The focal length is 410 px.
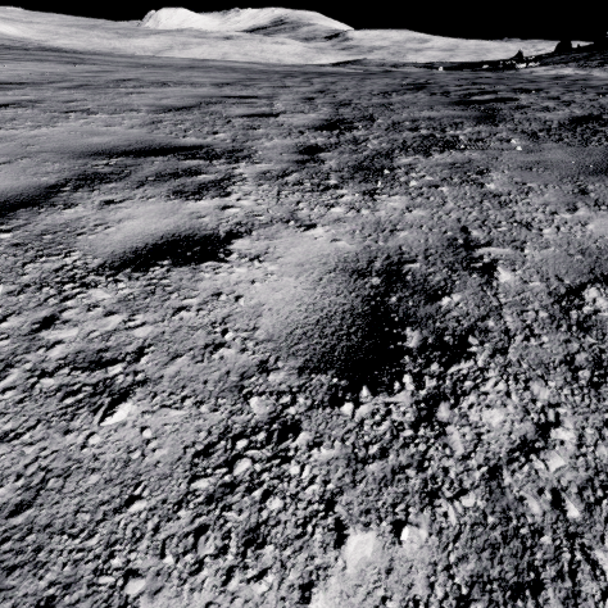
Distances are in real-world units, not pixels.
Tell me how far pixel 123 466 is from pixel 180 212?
1658mm

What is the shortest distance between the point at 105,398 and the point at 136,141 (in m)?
3.23

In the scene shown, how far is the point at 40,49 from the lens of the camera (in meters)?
15.7

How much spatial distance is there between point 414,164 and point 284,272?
7.16ft

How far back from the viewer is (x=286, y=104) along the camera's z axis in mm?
6518

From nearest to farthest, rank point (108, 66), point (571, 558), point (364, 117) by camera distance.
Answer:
point (571, 558), point (364, 117), point (108, 66)

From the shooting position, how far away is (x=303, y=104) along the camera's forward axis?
6.64 metres

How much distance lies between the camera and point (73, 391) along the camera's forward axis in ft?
3.92

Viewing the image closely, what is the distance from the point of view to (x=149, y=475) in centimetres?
102

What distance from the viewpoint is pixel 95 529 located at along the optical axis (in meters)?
0.89

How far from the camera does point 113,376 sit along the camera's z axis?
4.15ft

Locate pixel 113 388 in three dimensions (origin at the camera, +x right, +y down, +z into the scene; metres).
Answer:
(-0.60, 0.26, 1.23)

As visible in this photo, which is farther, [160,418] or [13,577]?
[160,418]

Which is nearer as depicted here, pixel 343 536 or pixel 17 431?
pixel 343 536

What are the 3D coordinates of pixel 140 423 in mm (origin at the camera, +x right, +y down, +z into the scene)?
(-471, 343, 1135)

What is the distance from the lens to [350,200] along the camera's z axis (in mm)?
2789

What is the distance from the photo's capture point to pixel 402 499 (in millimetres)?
1066

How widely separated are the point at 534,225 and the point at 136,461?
2469 mm

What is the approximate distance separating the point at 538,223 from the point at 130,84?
8087 millimetres

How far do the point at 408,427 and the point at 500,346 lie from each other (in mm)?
579

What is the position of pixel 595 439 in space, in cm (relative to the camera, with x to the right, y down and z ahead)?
(84, 39, 127)

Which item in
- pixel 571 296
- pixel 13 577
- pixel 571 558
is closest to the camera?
pixel 13 577

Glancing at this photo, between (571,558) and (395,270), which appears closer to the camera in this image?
(571,558)
